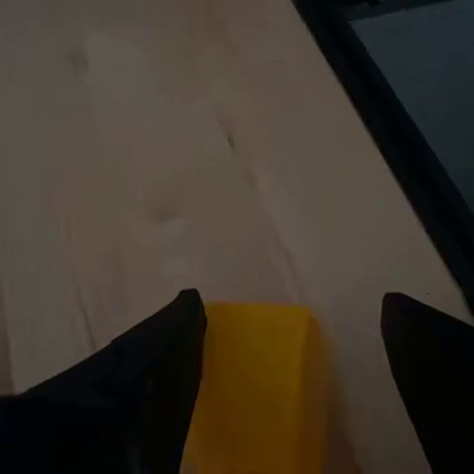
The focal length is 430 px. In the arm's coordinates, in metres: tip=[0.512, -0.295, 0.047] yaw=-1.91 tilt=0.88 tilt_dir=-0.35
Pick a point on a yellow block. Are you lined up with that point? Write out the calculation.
Yellow block: at (256, 435)
Going straight down, the gripper lands at: (297, 326)
Gap right in the image ≈ -0.011 m
Gap up in the image ≈ -0.027 m
Image right, in the arm's axes = (cos(yaw), sin(yaw)) = (cos(-1.91), sin(-1.91)) = (-0.333, -0.943)
Image up, in the arm's axes = (-sin(yaw), cos(yaw)) = (0.943, -0.333)
Move = gap right · image right + gap up · image up = -0.011 · (-0.333, -0.943) + (-0.027) · (0.943, -0.333) = (-0.022, 0.019) m
Target = tip + move = (0.512, -0.295) + (-0.022, 0.019) = (0.490, -0.276) m
Distance to move = √((-0.022)² + 0.019²) = 0.029 m
Lined up (within 0.02 m)? 0.029 ≥ 0.02, so no
